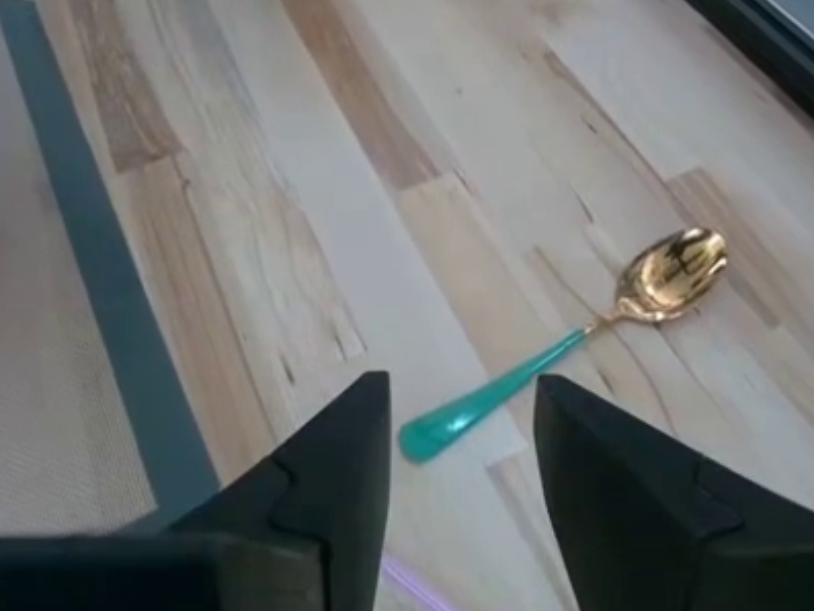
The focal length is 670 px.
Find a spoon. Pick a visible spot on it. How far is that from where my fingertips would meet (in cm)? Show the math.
Where the fingertips would meet: at (465, 399), depth ≈ 10.9 cm
Spoon: at (671, 273), depth ≈ 29.5 cm
Forward = object depth - fingertip depth = 29.5 - 10.9 = 18.6 cm
Right of the fingertips ≈ 11.0 cm
Down from the fingertips ≈ -2.4 cm
Total distance = √(forward² + right² + down²) = √(18.6² + 11.0² + (-2.4)²) = 21.7 cm
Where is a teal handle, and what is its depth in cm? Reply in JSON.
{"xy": [437, 427], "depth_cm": 27.7}
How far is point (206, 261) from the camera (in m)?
0.33
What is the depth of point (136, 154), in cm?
37.1
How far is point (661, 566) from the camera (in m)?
0.07
